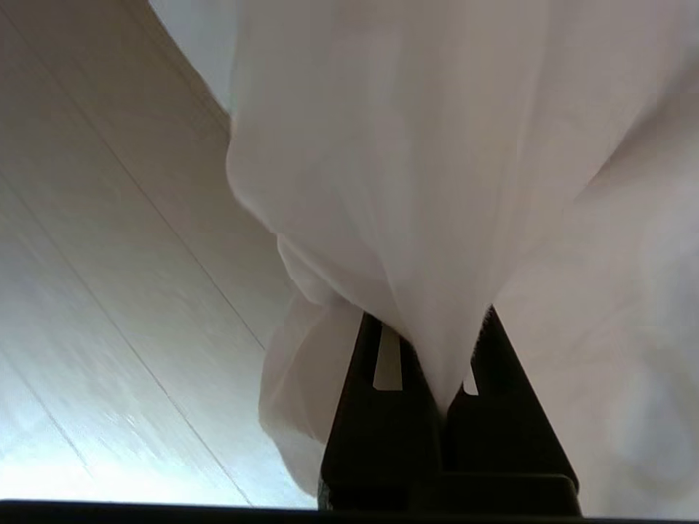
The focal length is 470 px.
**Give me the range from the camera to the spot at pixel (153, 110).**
about 92.6 cm

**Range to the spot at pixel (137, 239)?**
about 95.7 cm

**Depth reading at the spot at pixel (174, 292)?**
about 94.8 cm

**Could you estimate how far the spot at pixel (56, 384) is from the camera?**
about 96.6 cm

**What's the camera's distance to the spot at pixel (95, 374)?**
about 96.1 cm

